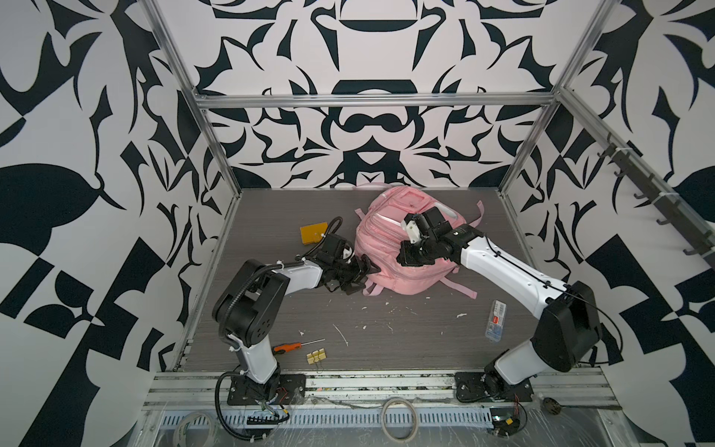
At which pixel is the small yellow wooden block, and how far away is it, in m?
(313, 357), 0.786 m
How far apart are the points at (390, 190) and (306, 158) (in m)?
0.373
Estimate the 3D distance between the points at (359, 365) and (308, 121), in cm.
83.1
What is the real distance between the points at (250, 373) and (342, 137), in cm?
82.9
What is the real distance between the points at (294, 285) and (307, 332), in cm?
34.5
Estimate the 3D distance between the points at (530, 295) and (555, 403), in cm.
47.4
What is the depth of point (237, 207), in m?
1.215
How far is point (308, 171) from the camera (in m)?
1.223
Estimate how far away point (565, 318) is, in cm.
43.1
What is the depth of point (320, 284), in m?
0.717
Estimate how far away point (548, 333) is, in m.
0.451
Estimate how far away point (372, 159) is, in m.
1.177
